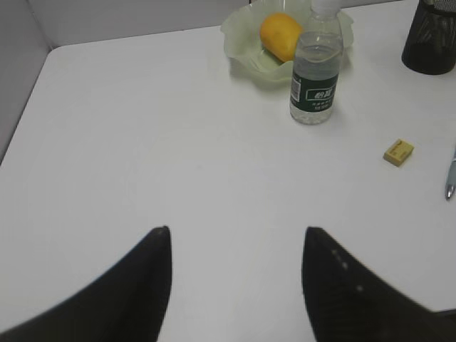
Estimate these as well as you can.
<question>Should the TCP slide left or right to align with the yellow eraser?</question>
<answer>Horizontally, the yellow eraser is offset from the gripper to the right.</answer>
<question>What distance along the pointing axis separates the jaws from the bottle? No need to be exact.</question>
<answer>To be level with the bottle, the gripper must still advance 13 in.</answer>
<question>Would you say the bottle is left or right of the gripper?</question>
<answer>For alignment with the bottle, the direction of travel is right.</answer>
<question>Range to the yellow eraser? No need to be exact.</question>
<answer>The yellow eraser has a depth from the camera of 17 in.</answer>
